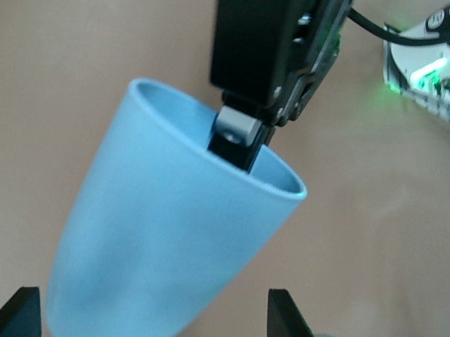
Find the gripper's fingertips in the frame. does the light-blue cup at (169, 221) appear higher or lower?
Higher

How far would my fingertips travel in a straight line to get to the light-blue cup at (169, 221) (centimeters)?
About 6.0 cm

